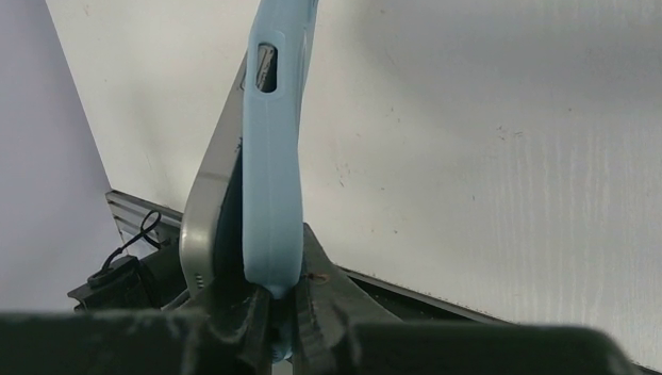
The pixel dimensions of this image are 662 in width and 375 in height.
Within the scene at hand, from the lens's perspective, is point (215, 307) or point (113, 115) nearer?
point (215, 307)

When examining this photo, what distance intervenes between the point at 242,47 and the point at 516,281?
23.7 centimetres

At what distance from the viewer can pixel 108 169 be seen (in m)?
0.703

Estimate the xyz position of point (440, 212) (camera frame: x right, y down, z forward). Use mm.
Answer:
(59, 13, 260)

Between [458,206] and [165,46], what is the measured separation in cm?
31.2

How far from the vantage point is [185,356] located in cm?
3.1

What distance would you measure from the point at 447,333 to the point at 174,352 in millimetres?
19

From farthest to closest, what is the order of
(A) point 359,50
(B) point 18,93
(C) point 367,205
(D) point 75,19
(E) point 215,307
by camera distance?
(B) point 18,93, (D) point 75,19, (C) point 367,205, (A) point 359,50, (E) point 215,307

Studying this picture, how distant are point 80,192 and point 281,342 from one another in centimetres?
74.9

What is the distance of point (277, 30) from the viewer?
0.113m

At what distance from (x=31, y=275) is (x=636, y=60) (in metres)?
0.810

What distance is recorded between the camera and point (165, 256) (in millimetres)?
521

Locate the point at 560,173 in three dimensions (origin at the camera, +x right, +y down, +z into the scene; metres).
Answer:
(0.098, -0.006, 0.205)

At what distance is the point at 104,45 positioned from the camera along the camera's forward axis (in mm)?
524

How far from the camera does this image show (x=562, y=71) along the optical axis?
0.190 m

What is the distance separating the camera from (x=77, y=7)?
550mm

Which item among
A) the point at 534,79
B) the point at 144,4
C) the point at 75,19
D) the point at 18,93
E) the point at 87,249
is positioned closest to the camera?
the point at 534,79

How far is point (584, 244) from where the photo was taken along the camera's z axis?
21.0 cm

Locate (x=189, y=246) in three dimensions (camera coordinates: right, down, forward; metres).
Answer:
(-0.030, 0.013, 0.096)

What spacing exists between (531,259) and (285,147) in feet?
0.576

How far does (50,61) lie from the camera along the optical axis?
66.5 cm

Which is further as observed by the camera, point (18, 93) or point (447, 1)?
point (18, 93)

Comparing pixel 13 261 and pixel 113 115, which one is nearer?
pixel 113 115
